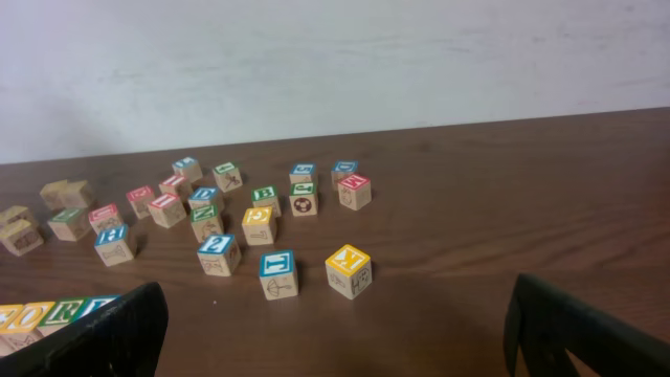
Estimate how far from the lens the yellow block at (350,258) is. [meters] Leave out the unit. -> 0.301
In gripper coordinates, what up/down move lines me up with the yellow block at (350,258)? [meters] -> down 0.111
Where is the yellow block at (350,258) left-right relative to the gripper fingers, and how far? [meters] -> right 0.015
